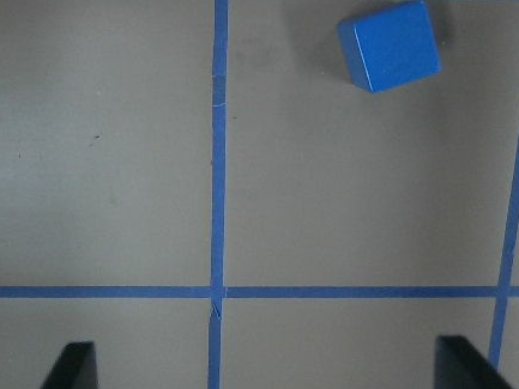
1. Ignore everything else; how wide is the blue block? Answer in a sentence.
My estimate is 6.4 centimeters.
